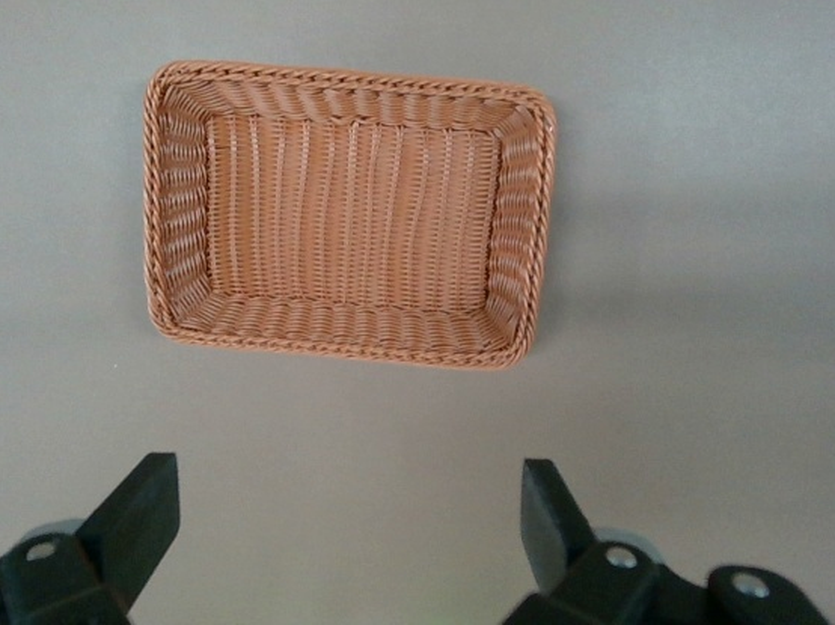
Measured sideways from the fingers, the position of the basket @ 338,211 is 0.037 m to the left.
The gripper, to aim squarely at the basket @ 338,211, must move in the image up.
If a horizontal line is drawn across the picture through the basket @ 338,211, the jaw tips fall below it.
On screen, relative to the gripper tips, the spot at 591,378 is higher.
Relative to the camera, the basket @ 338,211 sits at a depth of 0.556 m.
